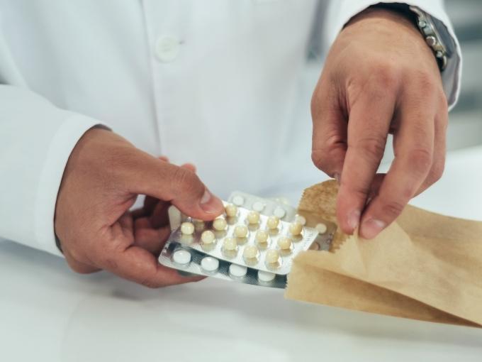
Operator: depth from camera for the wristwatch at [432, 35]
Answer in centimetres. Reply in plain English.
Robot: Approximately 66.0 cm.
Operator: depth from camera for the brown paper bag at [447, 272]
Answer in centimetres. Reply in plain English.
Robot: The brown paper bag at [447, 272] sits about 58.9 cm away.
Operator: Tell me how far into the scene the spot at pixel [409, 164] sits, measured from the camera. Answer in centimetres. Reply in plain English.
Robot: It's roughly 54.5 cm from the lens.
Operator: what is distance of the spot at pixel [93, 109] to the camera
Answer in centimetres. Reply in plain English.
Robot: It's roughly 71.9 cm from the lens.
